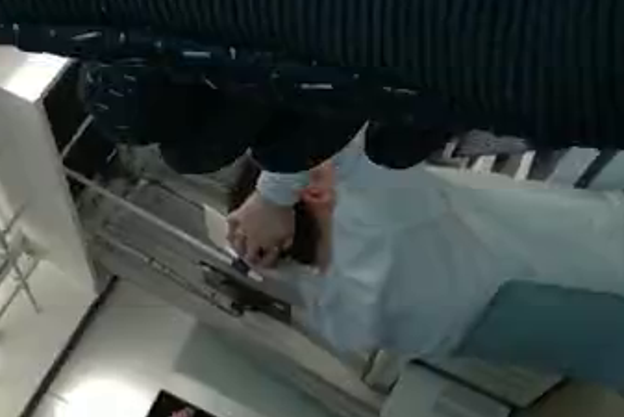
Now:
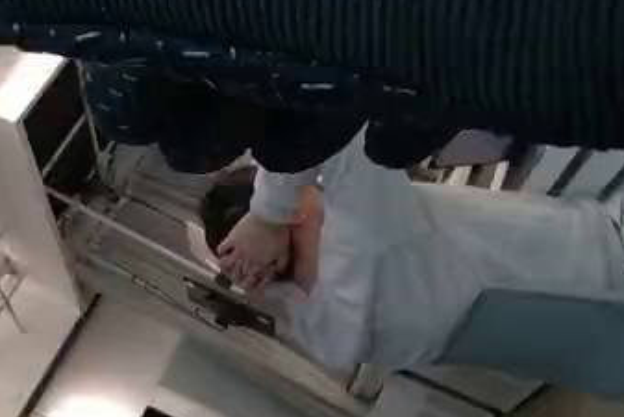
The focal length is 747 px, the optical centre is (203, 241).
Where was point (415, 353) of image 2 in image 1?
[432, 339]
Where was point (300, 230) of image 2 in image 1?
[320, 217]
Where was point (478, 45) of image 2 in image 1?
on the gripper
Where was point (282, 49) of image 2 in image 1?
on the gripper
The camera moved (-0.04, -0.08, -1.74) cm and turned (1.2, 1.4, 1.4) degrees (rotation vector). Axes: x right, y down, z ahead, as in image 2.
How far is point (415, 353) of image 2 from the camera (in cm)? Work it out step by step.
In image 1: (432, 339)
Lens distortion: small
Corrected for the turn = (432, 339) rotated by (-1.2, -1.4, -1.4) degrees = (415, 349)
Disparity in y = 349 − 353 = -4 px, too small to triangulate
Depth by eye ≈ 120.0 cm
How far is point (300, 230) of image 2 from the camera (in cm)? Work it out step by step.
In image 1: (320, 217)
Lens distortion: small
Corrected for the turn = (320, 217) rotated by (-1.2, -1.4, -1.4) degrees = (301, 230)
Disparity in x = 301 − 300 = 1 px, too small to triangulate
Depth by eye ≈ 121.5 cm
